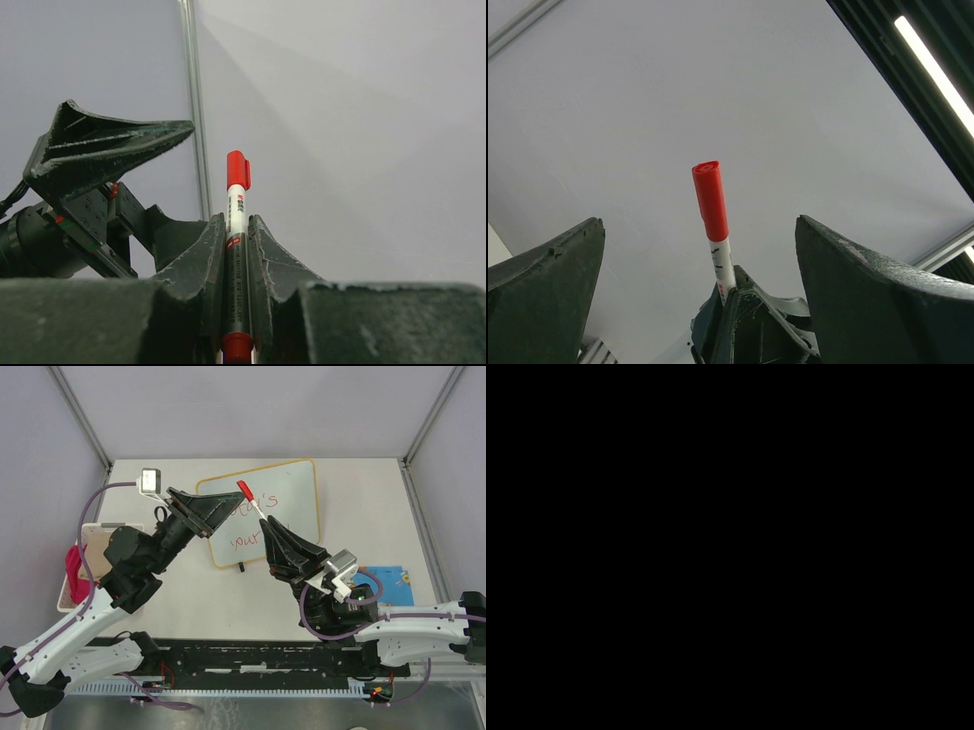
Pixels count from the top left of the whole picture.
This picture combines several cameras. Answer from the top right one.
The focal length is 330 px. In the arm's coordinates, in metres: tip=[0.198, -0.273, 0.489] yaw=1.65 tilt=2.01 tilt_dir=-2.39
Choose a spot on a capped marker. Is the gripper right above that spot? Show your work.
Capped marker: pixel (710, 201)
Where the gripper would land: (698, 223)
Gap right in the image ≈ -0.005 m, after correcting for the viewing angle (in raw pixels, the point is right of the landing spot)
Gap up in the image ≈ -0.002 m
Image right, in the arm's axes = (cos(yaw), sin(yaw)) = (cos(1.65), sin(1.65)) = (-0.079, 0.997)
Image up, in the arm's axes = (-sin(yaw), cos(yaw)) = (-0.997, -0.079)
Move = gap right × image right + gap up × image up = -0.005 × (-0.079, 0.997) + (-0.002) × (-0.997, -0.079) = (0.002, -0.005) m
Target = tip + move = (0.198, -0.273) + (0.002, -0.005) = (0.200, -0.278) m
Distance to move = √(0.002² + (-0.005)²) = 0.005 m
Lined up (within 0.02 m)? 0.005 < 0.02, so yes
